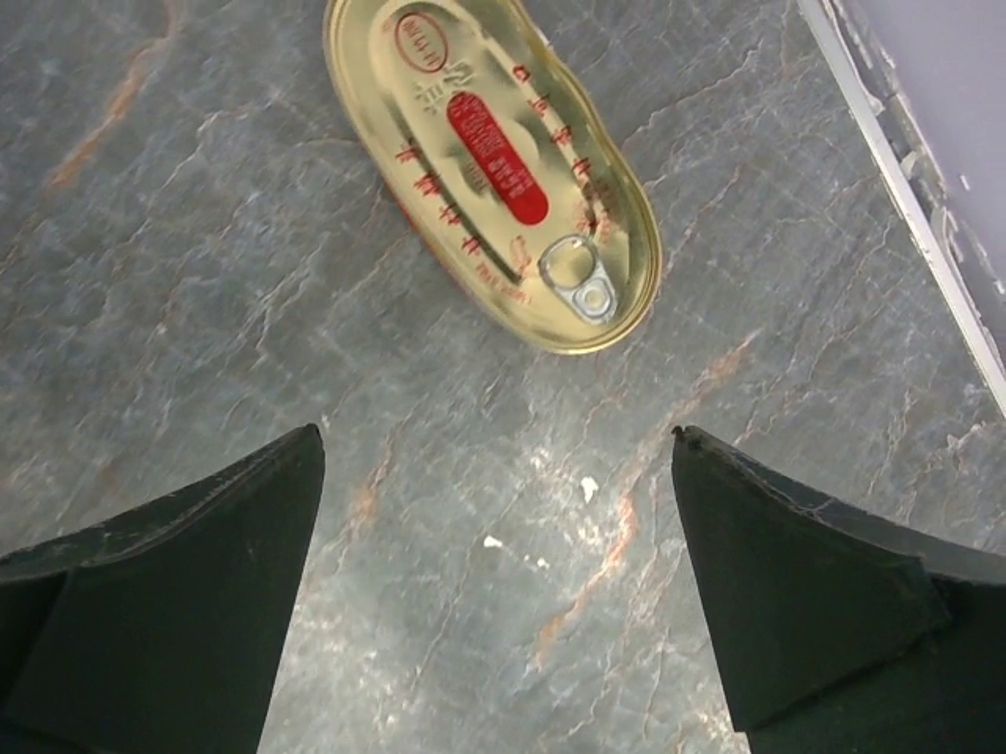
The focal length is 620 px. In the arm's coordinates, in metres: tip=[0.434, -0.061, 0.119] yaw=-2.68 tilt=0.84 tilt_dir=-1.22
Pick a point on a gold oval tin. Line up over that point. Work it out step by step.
Gold oval tin: pixel (488, 140)
Where the gripper would land: (466, 406)
Offset right in the image ≈ 0.005 m
Offset up in the image ≈ 0.095 m
Image right, in the arm's axes = (cos(yaw), sin(yaw)) = (cos(-2.68), sin(-2.68)) = (-0.895, -0.445)
Image up, in the arm's axes = (-sin(yaw), cos(yaw)) = (0.445, -0.895)
Move = offset right × image right + offset up × image up = 0.005 × (-0.895, -0.445) + 0.095 × (0.445, -0.895) = (0.038, -0.087) m
Target = tip + move = (0.434, -0.061) + (0.038, -0.087) = (0.472, -0.148) m
Length of the move = √(0.038² + (-0.087)²) = 0.095 m
Already lined up (within 0.02 m)? 0.095 ≥ 0.02, so no
